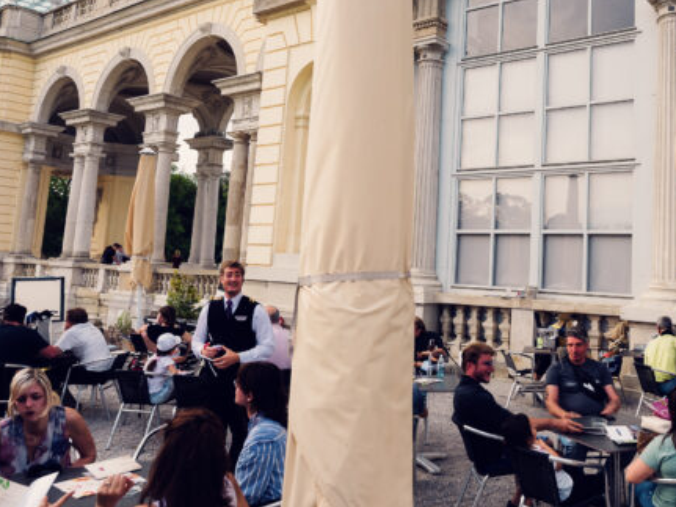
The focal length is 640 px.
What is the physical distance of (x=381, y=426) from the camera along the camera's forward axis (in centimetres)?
226

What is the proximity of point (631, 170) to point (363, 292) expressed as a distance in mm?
7325

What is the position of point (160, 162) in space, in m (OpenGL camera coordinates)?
(-4.50, 2.57, -18.80)

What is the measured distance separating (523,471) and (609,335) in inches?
195

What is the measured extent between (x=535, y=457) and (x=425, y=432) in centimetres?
264

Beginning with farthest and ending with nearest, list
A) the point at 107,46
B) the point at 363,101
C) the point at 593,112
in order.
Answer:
1. the point at 107,46
2. the point at 593,112
3. the point at 363,101

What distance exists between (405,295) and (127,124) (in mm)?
28140

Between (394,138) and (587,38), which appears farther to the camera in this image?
(587,38)

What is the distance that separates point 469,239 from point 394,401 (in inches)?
325

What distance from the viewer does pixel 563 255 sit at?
903 cm

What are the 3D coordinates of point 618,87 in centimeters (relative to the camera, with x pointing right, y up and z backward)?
(405, 240, -843)

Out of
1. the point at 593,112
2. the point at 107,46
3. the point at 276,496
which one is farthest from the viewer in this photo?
the point at 107,46

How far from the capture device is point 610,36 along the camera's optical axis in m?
8.46

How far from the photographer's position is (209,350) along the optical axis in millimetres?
5294

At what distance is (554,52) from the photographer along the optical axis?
9.19 meters

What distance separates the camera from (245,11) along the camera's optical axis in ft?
57.4

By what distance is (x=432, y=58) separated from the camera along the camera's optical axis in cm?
1043

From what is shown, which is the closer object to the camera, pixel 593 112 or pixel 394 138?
pixel 394 138

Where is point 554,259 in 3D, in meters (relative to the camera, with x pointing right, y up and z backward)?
(3.26, -0.10, -9.15)

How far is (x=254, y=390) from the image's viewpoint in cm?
396

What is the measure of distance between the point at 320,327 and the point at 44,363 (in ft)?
19.1

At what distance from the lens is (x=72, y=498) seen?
11.9ft

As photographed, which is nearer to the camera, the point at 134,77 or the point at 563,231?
the point at 563,231
